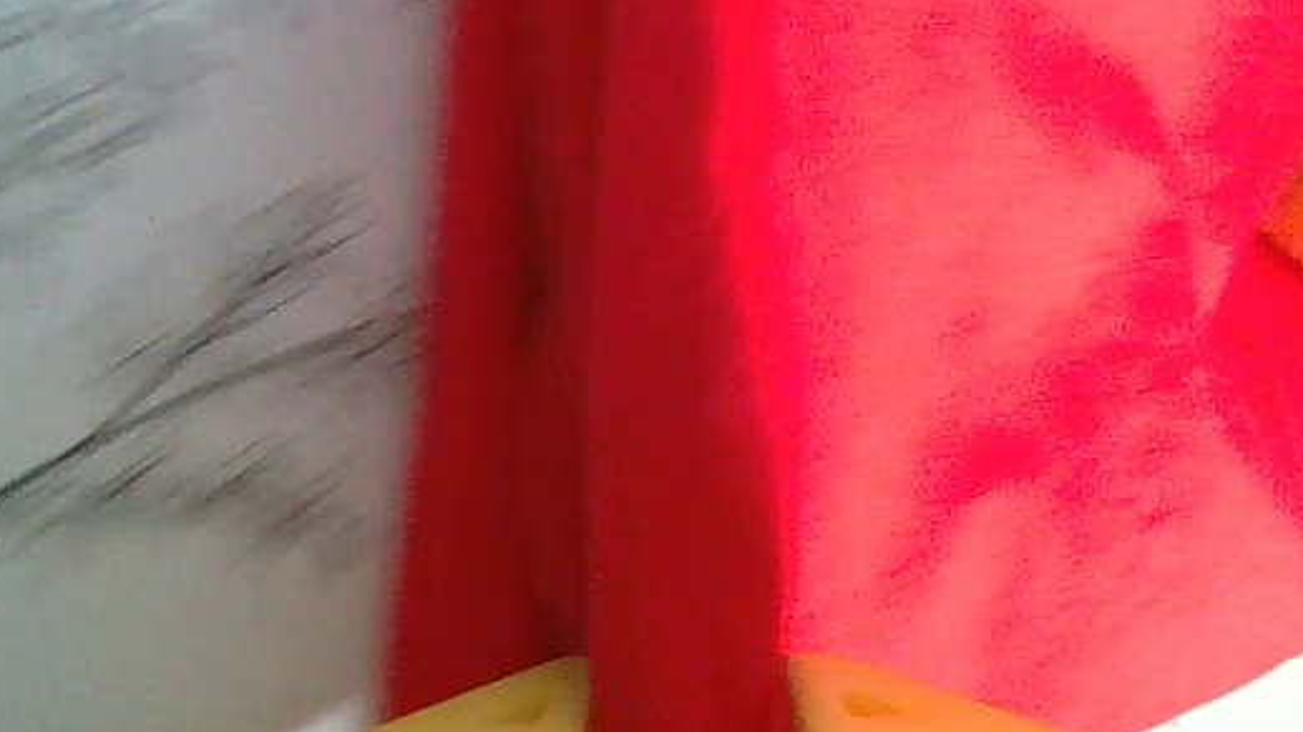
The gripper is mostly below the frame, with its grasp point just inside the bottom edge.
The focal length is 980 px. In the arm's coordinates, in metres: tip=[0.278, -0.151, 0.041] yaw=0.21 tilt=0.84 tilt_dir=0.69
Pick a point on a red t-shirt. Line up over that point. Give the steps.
Red t-shirt: at (670, 567)
Going straight down, the gripper lands at: (696, 697)
Error right in the image ≈ -0.003 m
Error up in the image ≈ 0.014 m
Image right, in the arm's axes = (cos(yaw), sin(yaw)) = (cos(0.21), sin(0.21)) = (0.978, 0.208)
Image up, in the arm's axes = (-sin(yaw), cos(yaw)) = (-0.208, 0.978)
Move = error right × image right + error up × image up = -0.003 × (0.978, 0.208) + 0.014 × (-0.208, 0.978) = (-0.006, 0.013) m
New position = tip + move = (0.278, -0.151) + (-0.006, 0.013) = (0.272, -0.138) m
Length of the move = √((-0.006)² + 0.013²) = 0.014 m
Lined up to begin with (within 0.02 m)? 0.014 < 0.02, so yes
